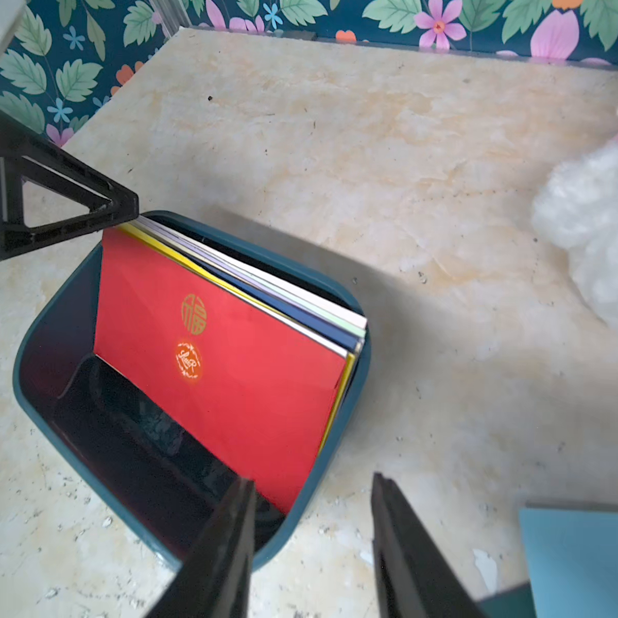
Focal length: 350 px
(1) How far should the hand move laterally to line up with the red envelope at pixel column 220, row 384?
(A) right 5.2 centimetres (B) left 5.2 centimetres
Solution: B
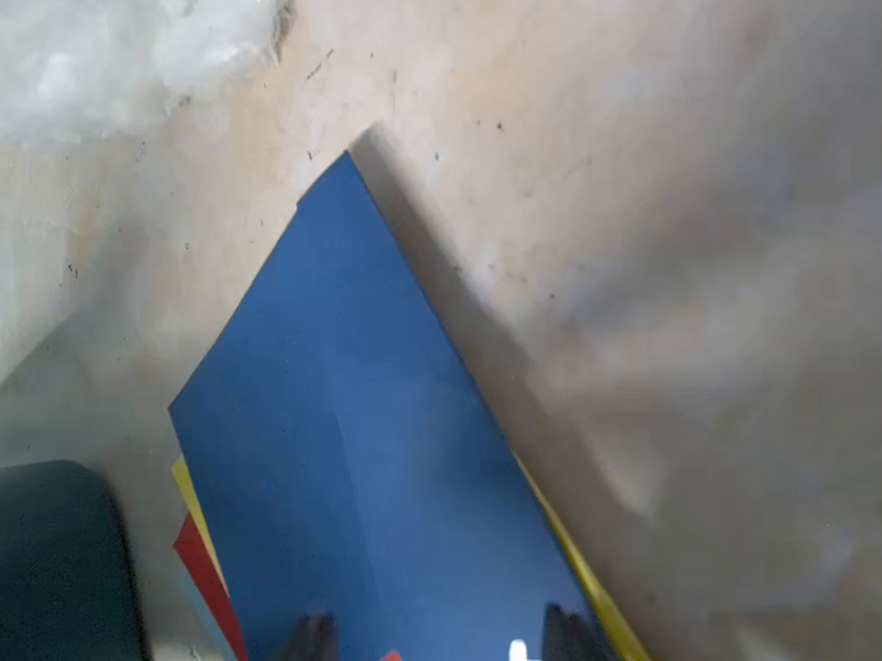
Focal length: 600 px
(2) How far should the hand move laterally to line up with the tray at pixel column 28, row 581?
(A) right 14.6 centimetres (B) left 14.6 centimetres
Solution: B
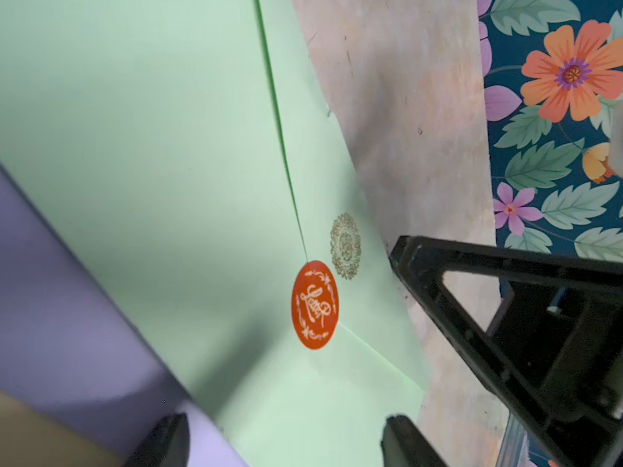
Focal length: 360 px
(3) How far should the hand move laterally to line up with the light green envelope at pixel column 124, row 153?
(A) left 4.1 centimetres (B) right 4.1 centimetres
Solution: A
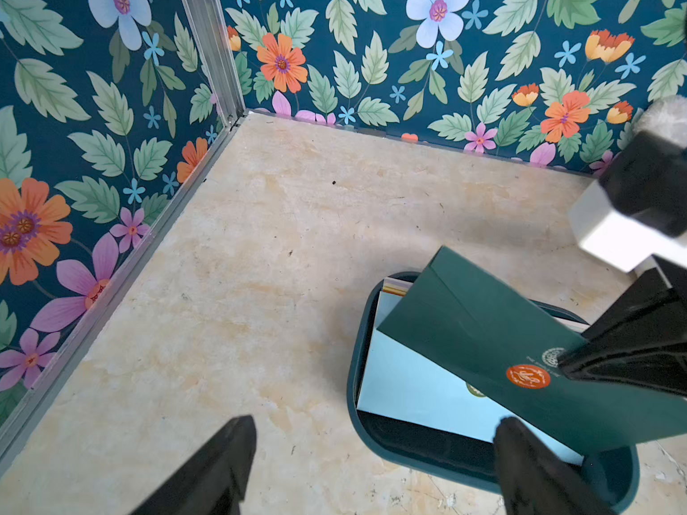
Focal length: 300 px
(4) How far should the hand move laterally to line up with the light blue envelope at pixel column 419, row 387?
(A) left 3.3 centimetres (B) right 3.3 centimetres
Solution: B
